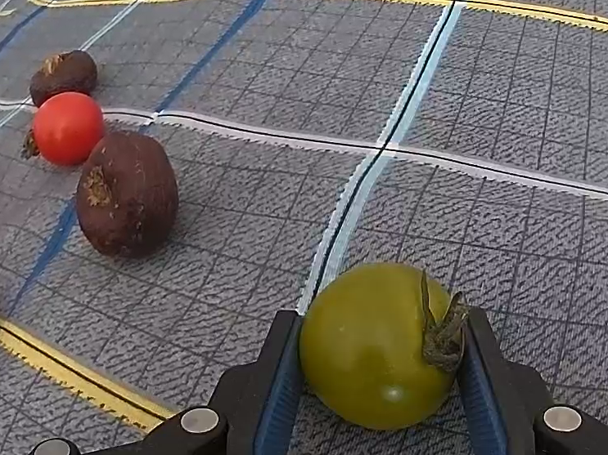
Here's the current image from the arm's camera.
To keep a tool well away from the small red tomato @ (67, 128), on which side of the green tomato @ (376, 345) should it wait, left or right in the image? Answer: right
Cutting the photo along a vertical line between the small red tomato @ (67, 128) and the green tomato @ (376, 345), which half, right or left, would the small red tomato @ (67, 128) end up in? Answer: left
